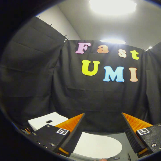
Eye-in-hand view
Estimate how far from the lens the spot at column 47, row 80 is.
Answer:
117.9 cm
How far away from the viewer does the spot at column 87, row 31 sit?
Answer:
249.8 cm
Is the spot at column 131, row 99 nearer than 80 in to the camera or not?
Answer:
Yes
